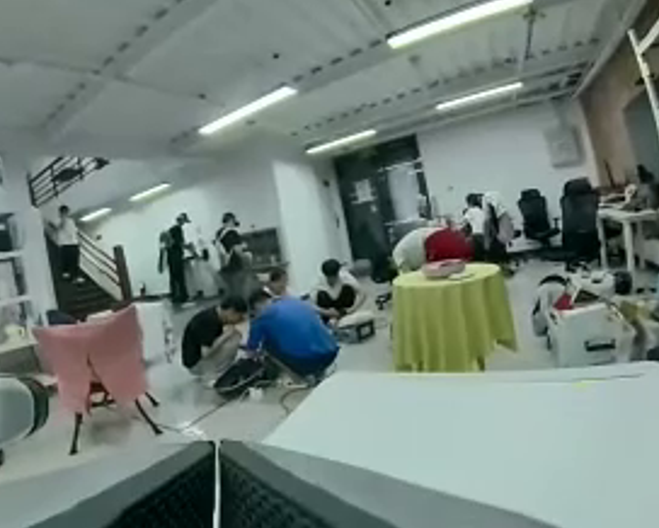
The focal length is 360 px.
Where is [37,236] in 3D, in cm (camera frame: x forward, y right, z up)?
(314.7, -315.5, 32.1)

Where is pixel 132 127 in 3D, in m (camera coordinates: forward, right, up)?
(4.082, -2.472, 1.829)

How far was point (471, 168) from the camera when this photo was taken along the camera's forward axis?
5.617 metres

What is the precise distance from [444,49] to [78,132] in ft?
15.238

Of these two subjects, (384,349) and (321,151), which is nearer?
(384,349)

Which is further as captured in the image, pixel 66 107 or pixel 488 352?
pixel 66 107

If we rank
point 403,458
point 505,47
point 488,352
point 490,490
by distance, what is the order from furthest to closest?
point 505,47
point 488,352
point 403,458
point 490,490

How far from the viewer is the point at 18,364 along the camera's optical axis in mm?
2847

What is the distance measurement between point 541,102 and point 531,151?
0.800 meters

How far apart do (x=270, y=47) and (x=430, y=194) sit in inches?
129.54

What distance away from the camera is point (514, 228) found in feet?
19.464

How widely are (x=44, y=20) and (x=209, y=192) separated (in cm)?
293.2

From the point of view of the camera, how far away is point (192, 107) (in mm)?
4101

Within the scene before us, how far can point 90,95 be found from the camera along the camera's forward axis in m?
2.816

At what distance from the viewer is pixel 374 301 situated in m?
5.195

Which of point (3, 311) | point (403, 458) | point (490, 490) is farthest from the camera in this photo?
point (3, 311)

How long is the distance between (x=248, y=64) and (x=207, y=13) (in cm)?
141.8

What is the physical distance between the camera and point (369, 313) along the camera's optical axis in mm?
3789

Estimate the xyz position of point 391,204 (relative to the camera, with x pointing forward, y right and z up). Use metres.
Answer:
(5.338, 0.891, 0.836)

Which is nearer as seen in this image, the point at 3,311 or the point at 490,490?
the point at 490,490

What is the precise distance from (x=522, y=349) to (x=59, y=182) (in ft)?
18.446

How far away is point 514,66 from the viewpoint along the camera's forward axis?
4.983 meters

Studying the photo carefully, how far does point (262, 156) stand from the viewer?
181.35 inches
